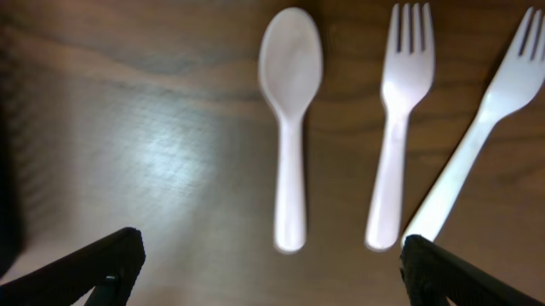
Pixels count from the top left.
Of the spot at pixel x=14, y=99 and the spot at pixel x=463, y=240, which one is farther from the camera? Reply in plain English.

Out of the spot at pixel x=463, y=240 and the spot at pixel x=14, y=99, the one further from the camera is the spot at pixel x=463, y=240.

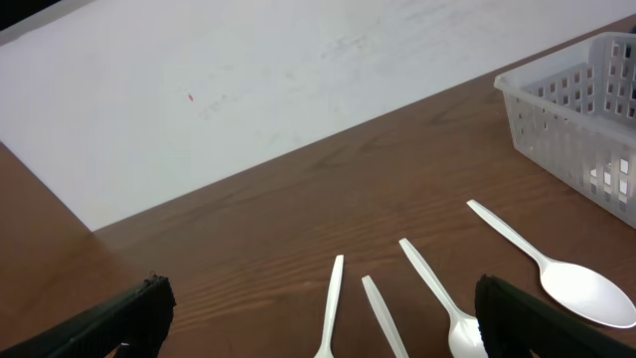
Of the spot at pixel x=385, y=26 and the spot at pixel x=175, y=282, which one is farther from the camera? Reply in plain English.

Out of the spot at pixel x=175, y=282 and the spot at pixel x=385, y=26, the one further from the camera is the spot at pixel x=385, y=26.

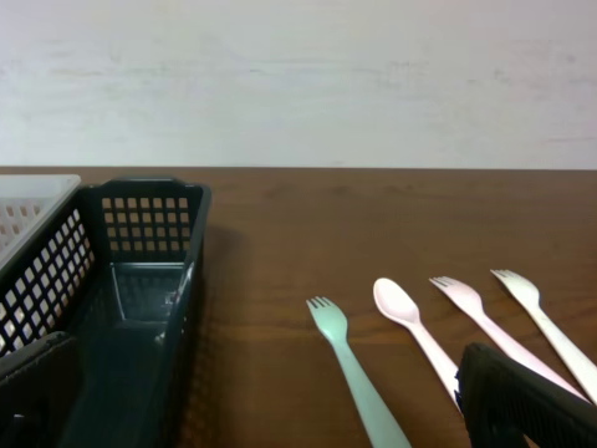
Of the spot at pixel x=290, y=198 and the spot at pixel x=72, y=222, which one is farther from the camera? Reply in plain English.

Out of the spot at pixel x=72, y=222 and the spot at pixel x=290, y=198, the one further from the camera is the spot at pixel x=290, y=198.

